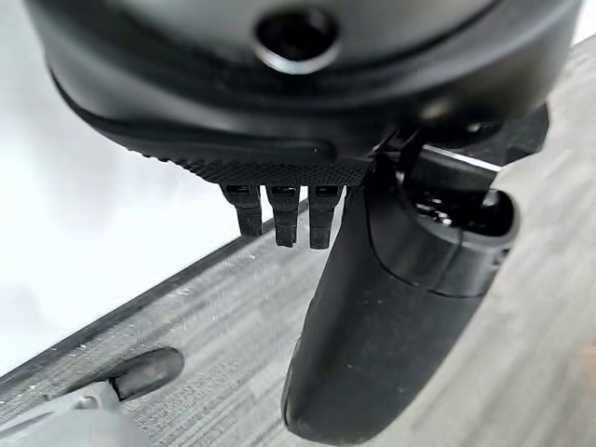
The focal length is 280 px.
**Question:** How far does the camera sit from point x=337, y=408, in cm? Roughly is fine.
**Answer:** 9 centimeters

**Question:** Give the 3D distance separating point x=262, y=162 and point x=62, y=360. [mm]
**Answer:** 610 millimeters

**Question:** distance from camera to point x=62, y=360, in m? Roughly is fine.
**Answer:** 0.47 meters

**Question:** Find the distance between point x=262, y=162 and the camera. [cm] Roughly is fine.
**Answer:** 6 centimeters

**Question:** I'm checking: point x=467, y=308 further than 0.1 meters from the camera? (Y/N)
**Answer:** N

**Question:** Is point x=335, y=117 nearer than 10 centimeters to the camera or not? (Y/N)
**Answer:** Y

